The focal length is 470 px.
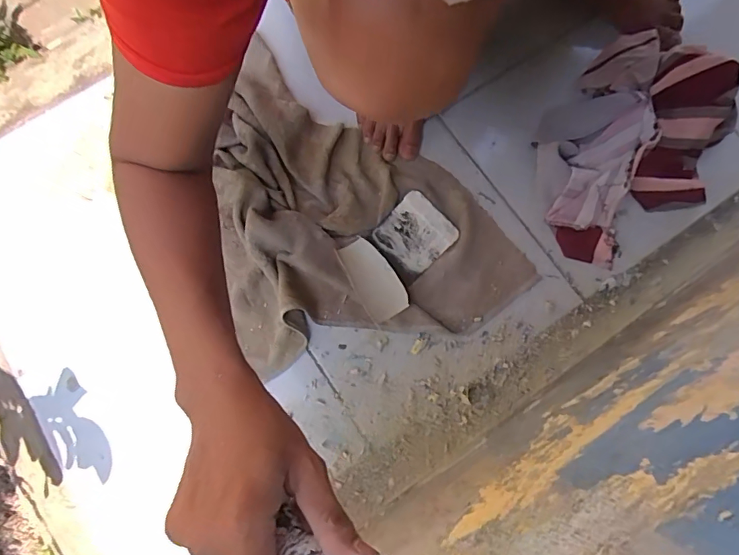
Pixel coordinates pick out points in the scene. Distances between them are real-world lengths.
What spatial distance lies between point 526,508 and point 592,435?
7.6 centimetres

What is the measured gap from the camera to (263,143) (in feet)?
1.917

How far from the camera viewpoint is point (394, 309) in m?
0.536

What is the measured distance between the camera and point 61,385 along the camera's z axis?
553 millimetres

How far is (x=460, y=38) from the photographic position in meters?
0.263

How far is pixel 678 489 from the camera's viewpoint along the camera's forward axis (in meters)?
0.209

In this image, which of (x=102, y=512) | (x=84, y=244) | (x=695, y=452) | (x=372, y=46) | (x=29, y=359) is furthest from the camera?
(x=84, y=244)

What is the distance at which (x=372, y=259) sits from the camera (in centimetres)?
55.2

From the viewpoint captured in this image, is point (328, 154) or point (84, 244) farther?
point (84, 244)

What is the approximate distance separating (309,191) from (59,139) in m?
0.345

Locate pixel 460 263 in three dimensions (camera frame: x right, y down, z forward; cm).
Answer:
(10.9, -1.6, 56.4)

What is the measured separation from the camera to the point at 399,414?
53.4 centimetres

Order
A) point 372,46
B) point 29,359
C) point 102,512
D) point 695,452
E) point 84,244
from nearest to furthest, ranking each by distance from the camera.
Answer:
1. point 695,452
2. point 372,46
3. point 102,512
4. point 29,359
5. point 84,244

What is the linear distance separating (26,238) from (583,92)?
2.571 ft

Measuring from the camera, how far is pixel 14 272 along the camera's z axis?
0.644m

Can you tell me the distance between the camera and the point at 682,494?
0.204 m

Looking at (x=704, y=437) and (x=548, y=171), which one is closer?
(x=704, y=437)

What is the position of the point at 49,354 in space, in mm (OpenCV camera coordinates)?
(-392, 94, 580)

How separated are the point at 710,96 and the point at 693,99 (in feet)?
0.071

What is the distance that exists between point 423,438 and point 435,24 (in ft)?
1.362

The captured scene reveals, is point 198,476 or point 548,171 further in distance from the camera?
point 548,171

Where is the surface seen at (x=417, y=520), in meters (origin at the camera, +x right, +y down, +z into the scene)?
(0.041, 0.206, 0.402)

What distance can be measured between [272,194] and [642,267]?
17.98 inches
